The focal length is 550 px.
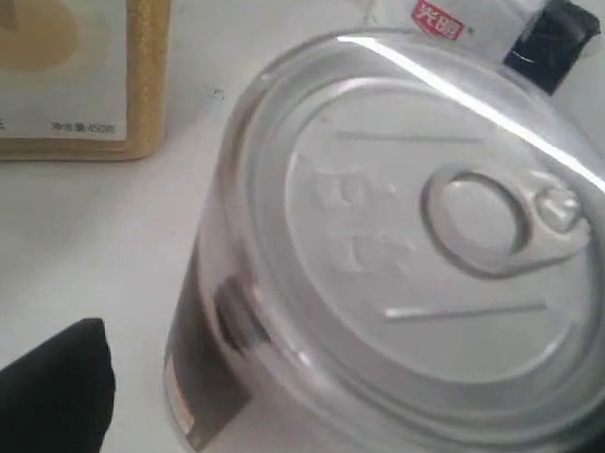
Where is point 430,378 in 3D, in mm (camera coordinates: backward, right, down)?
(-78, 18, 22)

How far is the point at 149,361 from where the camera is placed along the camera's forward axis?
17.8 centimetres

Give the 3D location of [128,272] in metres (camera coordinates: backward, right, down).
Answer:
(-0.190, -0.059, 0.015)

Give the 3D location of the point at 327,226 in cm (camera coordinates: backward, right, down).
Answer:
(-8.5, 0.4, 0.0)

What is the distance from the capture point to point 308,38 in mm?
267

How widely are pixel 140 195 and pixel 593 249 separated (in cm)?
15.5

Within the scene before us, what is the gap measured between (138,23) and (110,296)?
0.087 m

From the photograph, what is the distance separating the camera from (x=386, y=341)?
7.9 centimetres

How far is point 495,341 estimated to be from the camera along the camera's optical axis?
8.3cm

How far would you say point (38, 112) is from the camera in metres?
0.177

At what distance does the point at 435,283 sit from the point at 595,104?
274 mm

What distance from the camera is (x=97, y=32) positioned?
0.154 meters

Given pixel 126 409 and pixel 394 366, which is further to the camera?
pixel 126 409

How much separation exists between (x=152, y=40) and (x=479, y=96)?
0.329 ft

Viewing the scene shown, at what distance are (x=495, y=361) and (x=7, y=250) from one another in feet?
0.525

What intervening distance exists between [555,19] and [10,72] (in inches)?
10.43

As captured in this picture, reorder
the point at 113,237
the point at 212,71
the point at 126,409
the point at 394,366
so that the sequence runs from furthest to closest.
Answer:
the point at 212,71, the point at 113,237, the point at 126,409, the point at 394,366

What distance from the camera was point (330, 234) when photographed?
0.277ft

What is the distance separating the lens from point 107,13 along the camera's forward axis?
0.149 meters

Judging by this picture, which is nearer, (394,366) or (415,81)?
(394,366)

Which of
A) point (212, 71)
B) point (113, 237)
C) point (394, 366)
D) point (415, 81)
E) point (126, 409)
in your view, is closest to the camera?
point (394, 366)

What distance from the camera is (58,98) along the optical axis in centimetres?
17.3

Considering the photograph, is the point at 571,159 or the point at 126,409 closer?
the point at 571,159
